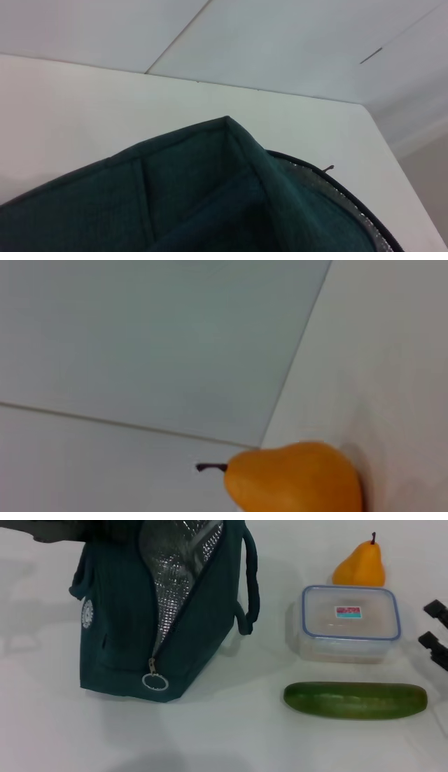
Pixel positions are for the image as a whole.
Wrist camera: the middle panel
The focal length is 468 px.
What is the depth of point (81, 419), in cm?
49.0
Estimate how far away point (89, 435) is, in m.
0.50
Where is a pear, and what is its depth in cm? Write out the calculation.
Position in the image: (293, 479)
Edge pixels: (224, 479), (360, 479)
Span in the image = 360 − 224 = 136 px
Real span ≈ 8.3 cm
Depth = focal length × real span ÷ span in the image = 468 × 8.3 ÷ 136 = 28.6 cm
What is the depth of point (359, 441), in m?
0.30
